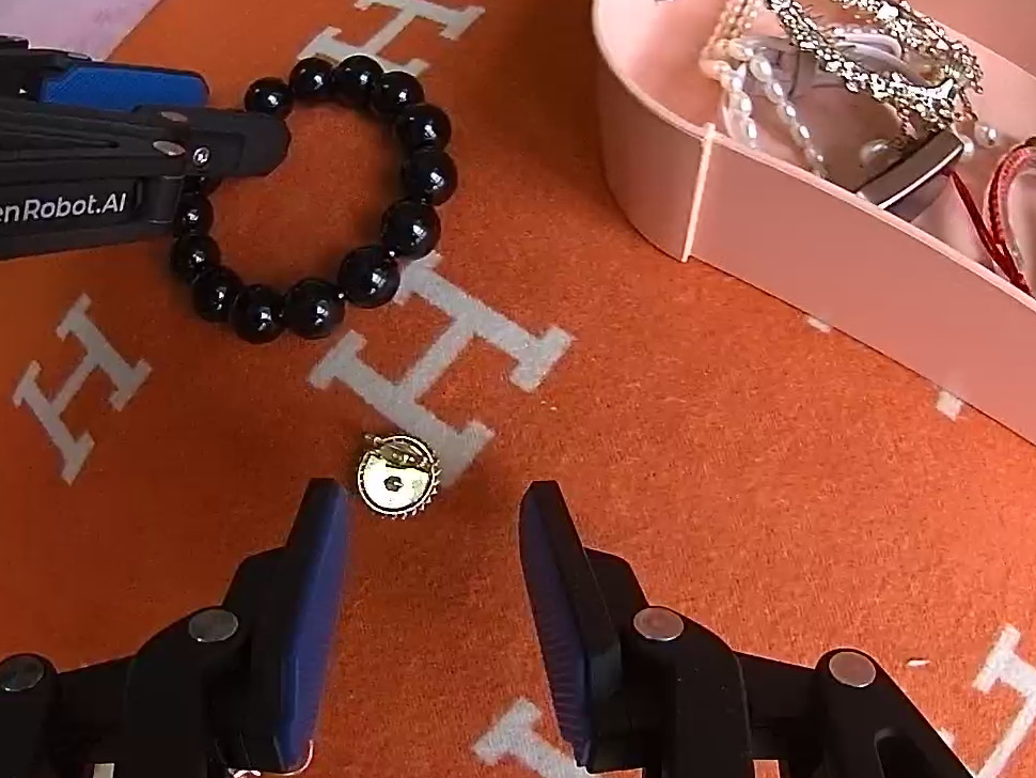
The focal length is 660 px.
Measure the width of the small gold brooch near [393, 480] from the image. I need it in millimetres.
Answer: It's about 19mm across.
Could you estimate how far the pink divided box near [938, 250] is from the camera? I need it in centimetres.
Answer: Close to 8.7cm.
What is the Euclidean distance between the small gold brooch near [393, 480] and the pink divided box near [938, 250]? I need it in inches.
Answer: I get 4.7in.
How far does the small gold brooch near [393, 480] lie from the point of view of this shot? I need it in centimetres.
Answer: Roughly 14.2cm.
